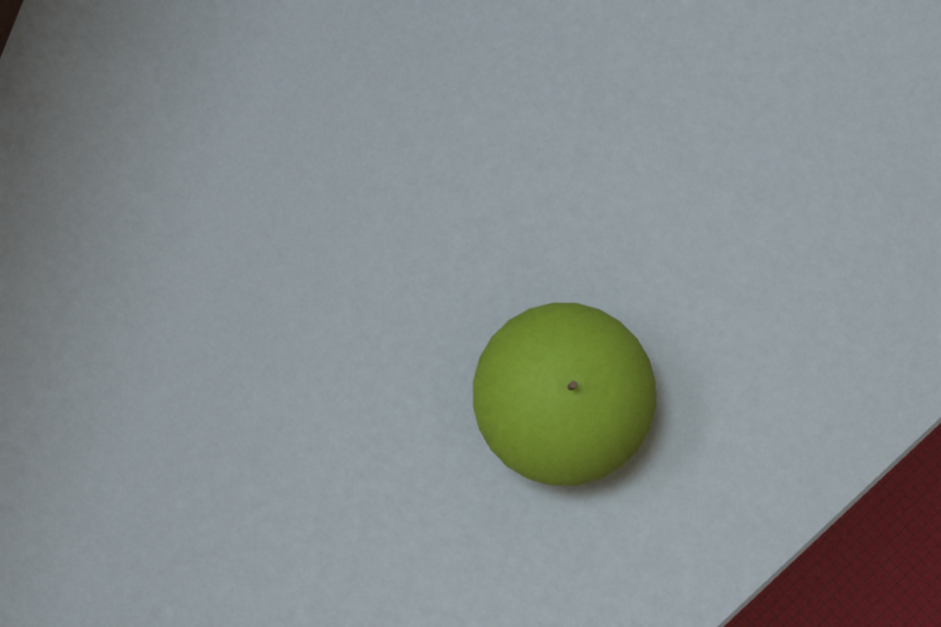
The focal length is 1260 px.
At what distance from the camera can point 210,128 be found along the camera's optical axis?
0.502m

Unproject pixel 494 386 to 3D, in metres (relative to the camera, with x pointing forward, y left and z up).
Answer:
(0.437, -0.008, -0.025)

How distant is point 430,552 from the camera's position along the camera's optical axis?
47.9 centimetres

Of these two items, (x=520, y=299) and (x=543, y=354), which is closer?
(x=543, y=354)

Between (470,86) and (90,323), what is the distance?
0.176m

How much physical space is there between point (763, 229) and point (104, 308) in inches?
10.25

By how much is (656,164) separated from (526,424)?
133 mm

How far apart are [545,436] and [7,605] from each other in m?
0.216

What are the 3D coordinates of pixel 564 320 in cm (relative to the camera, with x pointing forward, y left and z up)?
(43.9, -3.3, -0.3)

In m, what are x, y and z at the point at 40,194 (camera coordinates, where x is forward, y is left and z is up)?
(0.498, 0.170, 0.047)

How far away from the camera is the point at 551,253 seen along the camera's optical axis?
49.6 centimetres

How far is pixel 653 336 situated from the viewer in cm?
49.2

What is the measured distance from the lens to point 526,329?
44.0 cm

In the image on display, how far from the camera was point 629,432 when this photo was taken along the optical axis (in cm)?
43.6

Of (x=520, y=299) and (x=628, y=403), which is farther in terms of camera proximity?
(x=520, y=299)

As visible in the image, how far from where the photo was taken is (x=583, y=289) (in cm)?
49.4

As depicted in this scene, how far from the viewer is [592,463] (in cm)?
43.5

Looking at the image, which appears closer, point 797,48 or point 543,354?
point 543,354

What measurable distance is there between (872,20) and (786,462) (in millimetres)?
183

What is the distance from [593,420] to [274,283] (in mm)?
144

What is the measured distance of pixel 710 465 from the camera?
0.485 metres
